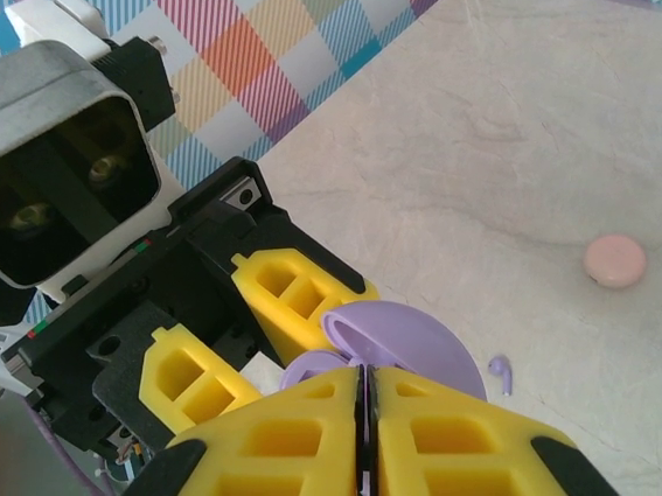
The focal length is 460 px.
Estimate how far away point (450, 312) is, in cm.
46.2
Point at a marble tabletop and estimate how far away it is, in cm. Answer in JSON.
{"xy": [550, 111], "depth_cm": 54.7}
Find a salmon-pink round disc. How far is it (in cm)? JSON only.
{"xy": [615, 259], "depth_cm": 40.7}
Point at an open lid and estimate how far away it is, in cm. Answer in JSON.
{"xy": [416, 339], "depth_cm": 10.4}
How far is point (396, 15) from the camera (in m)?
0.815
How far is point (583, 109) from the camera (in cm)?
52.8
